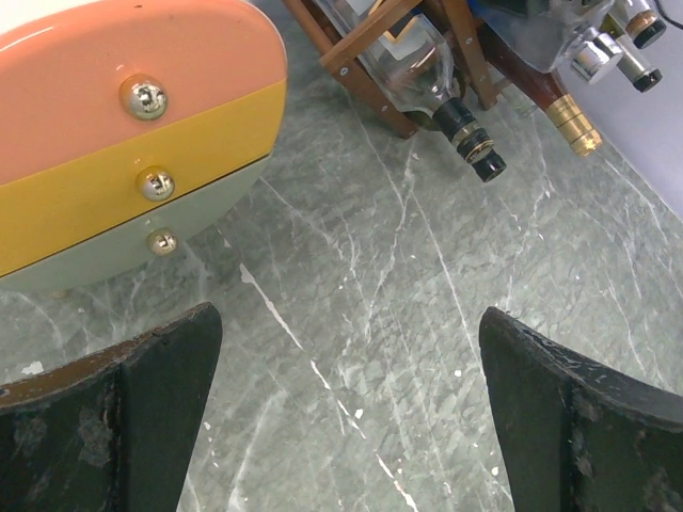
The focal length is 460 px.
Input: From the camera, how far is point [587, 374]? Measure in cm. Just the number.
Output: 8.7
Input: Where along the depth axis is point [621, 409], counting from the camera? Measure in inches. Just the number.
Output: 2.6
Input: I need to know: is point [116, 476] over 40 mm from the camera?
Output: yes
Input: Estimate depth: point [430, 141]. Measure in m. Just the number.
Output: 0.584
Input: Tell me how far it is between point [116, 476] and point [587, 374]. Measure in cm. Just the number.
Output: 9.2
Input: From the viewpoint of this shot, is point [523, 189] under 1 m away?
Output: yes
